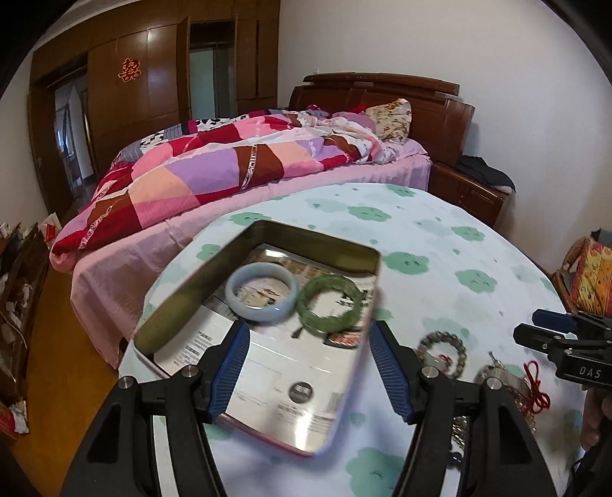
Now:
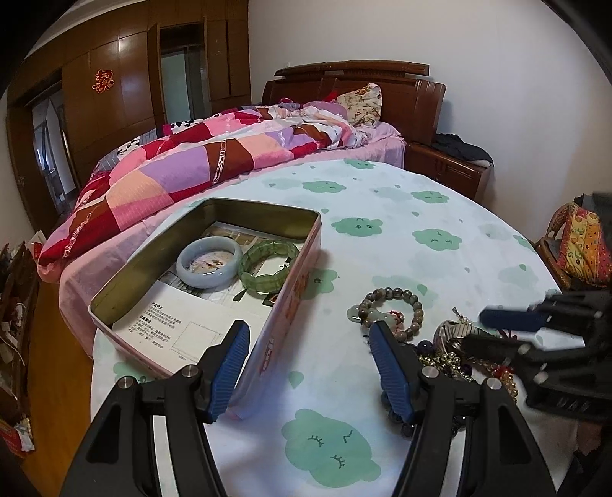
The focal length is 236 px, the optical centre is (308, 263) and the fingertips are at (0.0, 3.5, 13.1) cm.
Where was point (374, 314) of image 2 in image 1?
[426, 357]
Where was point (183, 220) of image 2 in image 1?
[233, 242]
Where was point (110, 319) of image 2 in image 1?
[149, 347]
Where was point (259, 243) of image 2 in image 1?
[313, 275]
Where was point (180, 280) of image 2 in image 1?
[229, 309]
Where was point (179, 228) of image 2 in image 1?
[226, 250]
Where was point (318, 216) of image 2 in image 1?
[379, 255]
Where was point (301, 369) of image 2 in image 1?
[363, 411]
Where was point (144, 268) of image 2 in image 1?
[187, 292]
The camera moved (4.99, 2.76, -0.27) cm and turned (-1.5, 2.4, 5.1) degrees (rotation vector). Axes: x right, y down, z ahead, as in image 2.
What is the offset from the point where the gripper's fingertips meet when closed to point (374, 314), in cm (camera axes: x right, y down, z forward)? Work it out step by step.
Match in image 1: (426, 357)
Lens distortion: too large to triangulate
Depth by eye ≈ 18.5 cm
Right of the camera ≈ 5.4 cm
Down from the camera ≈ 4.1 cm
From the fingertips = (right, down, depth) - fingertips = (5.4, 4.1, 18.5) - (0.0, 3.5, 13.1) = (5.4, 0.6, 5.4) cm
Between the fingers? no
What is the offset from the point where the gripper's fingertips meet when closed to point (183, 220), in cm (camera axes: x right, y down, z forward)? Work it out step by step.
Match in image 1: (233, 242)
Lens distortion: too large to triangulate
Depth by eye ≈ 23.3 cm
Right of the camera ≈ -13.9 cm
Down from the camera ≈ -4.8 cm
From the fingertips = (right, down, depth) - fingertips = (-13.9, -4.8, 23.3) - (0.0, 3.5, 13.1) = (-13.9, -8.3, 10.2) cm
Between the fingers? no
